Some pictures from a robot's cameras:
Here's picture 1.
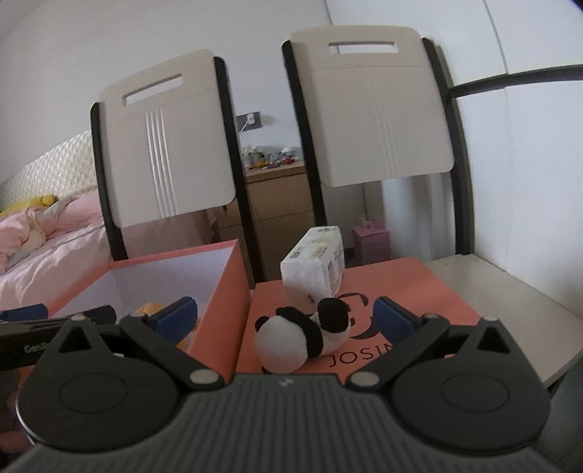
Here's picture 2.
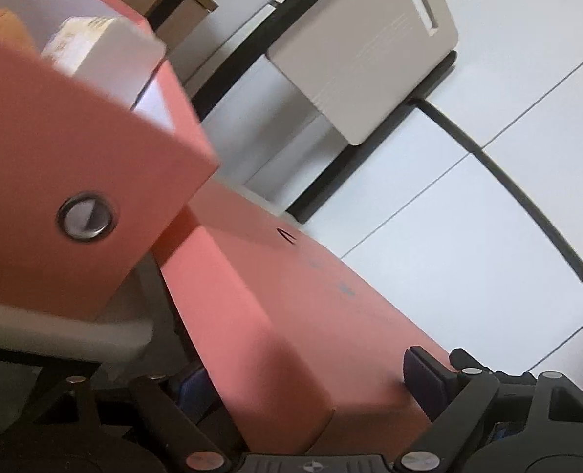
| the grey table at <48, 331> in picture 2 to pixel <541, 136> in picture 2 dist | 724 mm |
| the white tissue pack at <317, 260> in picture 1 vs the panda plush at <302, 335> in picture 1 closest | the panda plush |
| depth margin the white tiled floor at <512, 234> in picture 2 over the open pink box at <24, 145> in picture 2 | 417 mm |
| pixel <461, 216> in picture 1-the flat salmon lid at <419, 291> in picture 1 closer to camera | the flat salmon lid at <419, 291> in picture 1 |
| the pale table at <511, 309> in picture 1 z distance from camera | 290 mm |
